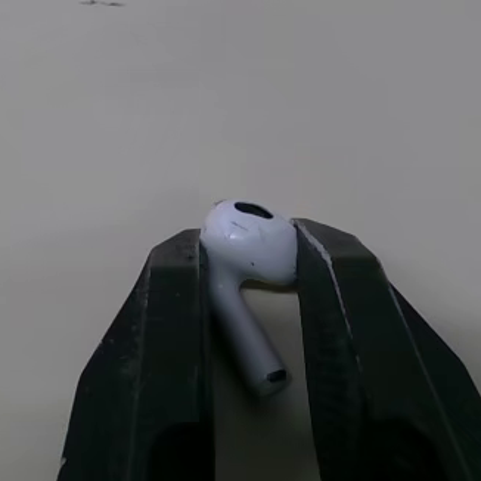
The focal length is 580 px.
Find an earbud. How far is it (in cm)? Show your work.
Position in the image: (250, 244)
Endpoints: (248, 202), (248, 387)
Size in pixels = 387 - 202 = 185 px
Real size ≈ 3.0 cm
Distance = focal length * real size / size in pixels = 580 * 3.0 / 185 = 9.4 cm
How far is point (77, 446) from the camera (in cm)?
6.0
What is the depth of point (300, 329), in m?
0.092
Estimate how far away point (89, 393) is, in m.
0.064
